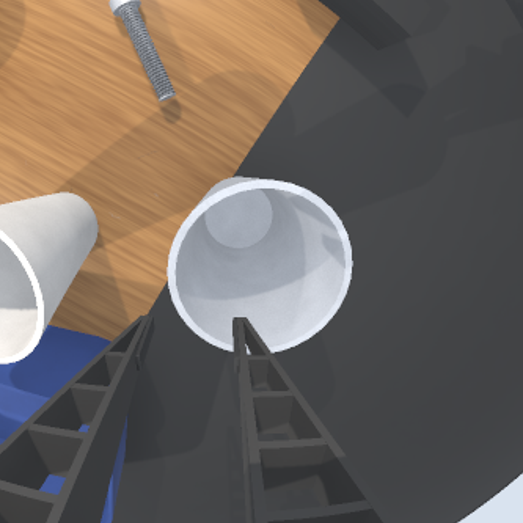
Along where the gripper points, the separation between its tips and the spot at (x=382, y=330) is 13cm.
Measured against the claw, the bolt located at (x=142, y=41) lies left.
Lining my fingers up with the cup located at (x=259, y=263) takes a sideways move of 3cm right.
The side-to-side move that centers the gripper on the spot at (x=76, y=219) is 7cm left.
